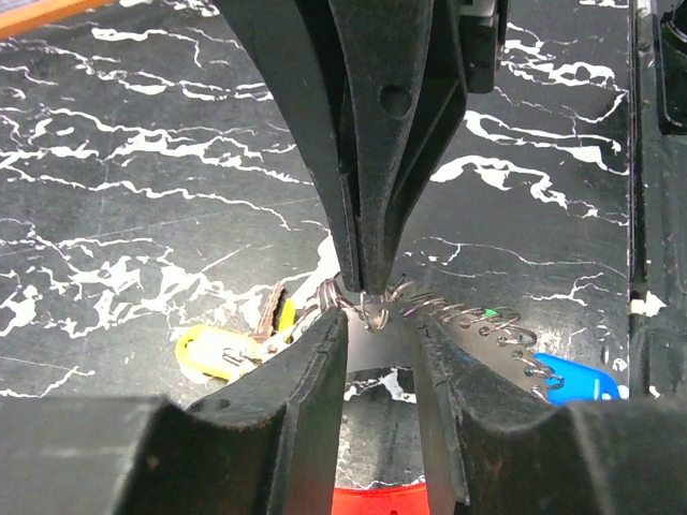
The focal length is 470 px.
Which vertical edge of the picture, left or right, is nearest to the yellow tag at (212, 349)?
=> left
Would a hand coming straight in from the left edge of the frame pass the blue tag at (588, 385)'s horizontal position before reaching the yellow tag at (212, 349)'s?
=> no
